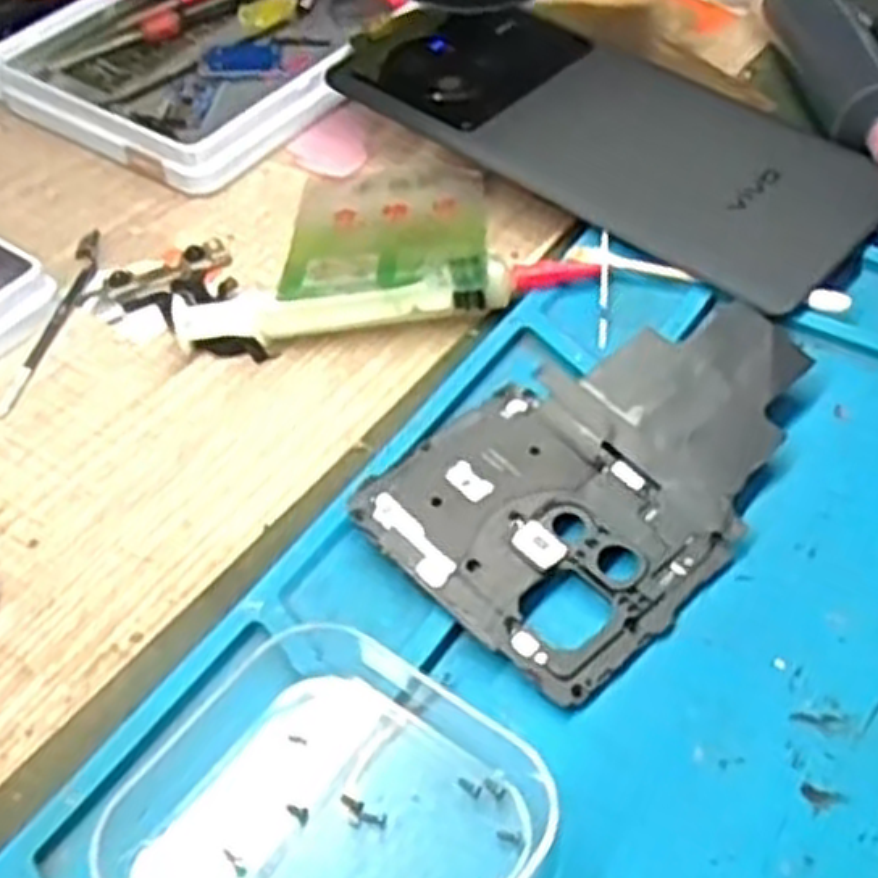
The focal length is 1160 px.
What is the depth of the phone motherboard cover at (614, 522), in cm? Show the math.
Endpoints: (455, 620), (779, 325)
Real size ≈ 9.6 cm
Size in the image = √((779 − 455)² + (620 − 325)²) = 438 px
Distance = focal length × real size / size in the image = 1160 × 9.6 / 438 = 25.4 cm
